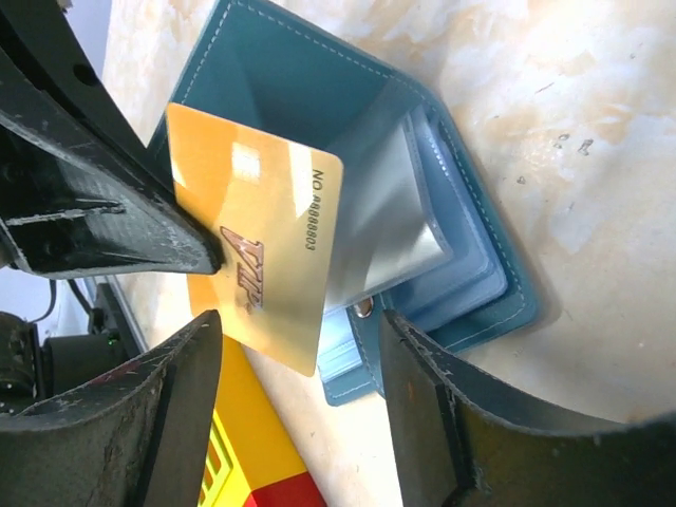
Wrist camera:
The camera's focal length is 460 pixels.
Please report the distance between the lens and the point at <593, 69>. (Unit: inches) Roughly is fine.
about 5 in
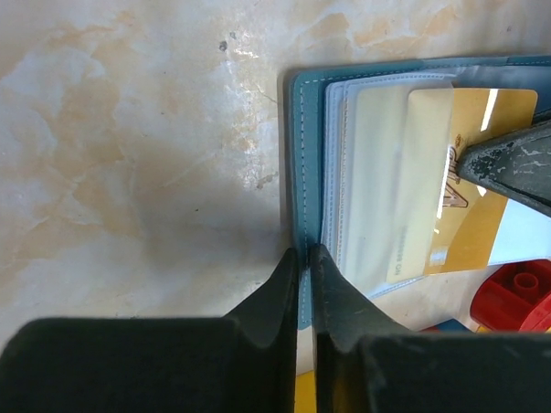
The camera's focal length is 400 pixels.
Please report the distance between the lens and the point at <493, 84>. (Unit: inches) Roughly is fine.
about 6 in
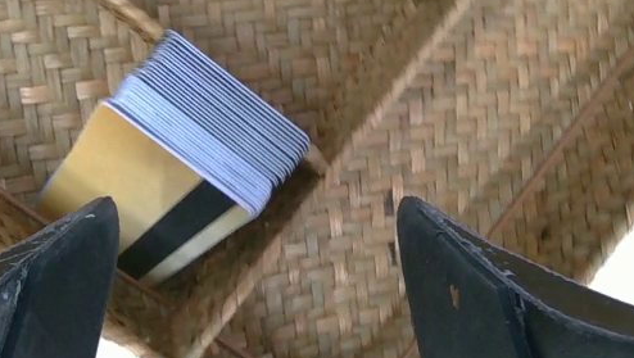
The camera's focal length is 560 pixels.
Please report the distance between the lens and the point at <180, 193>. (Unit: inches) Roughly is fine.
about 7 in
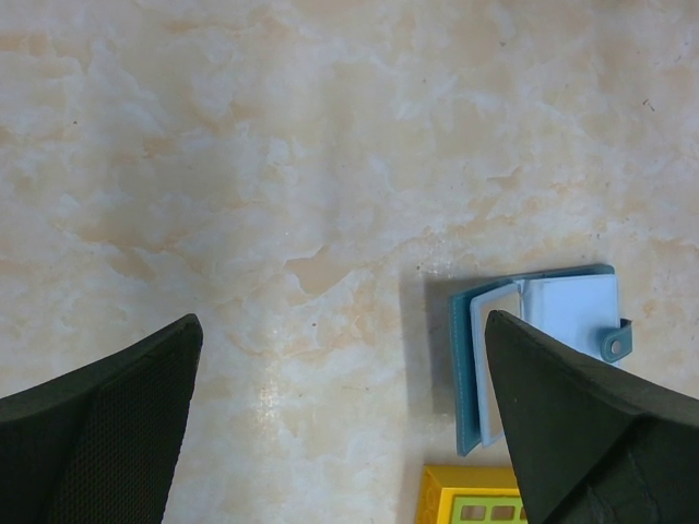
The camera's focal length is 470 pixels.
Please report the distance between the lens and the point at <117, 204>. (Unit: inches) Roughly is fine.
about 11 in
